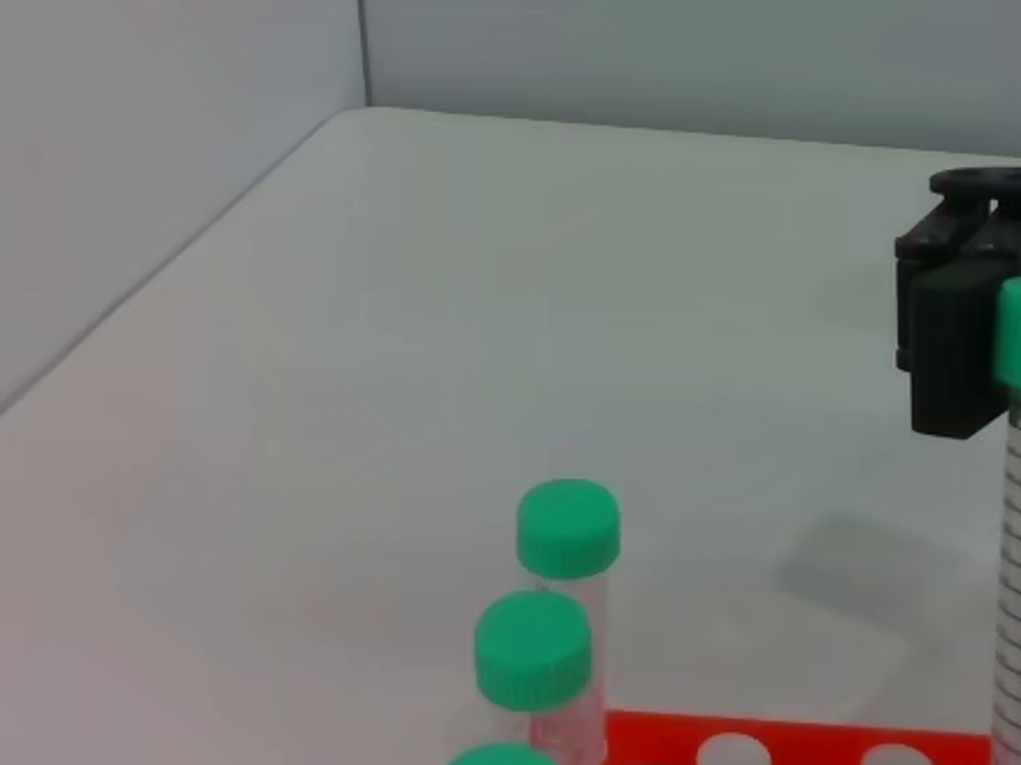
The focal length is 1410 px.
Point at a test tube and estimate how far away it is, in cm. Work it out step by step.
Pixel: (536, 652)
Edges: (491, 705), (584, 700)
Span in pixels = sqrt((584 - 491)^2 + (705 - 700)^2) = 93 px
Actual span ≈ 1.7 cm
Distance from the camera = focal length * actual span / span in pixels = 1410 * 1.7 / 93 = 25.8 cm
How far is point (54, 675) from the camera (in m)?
0.405
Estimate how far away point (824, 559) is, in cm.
46.6
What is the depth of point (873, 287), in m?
0.642
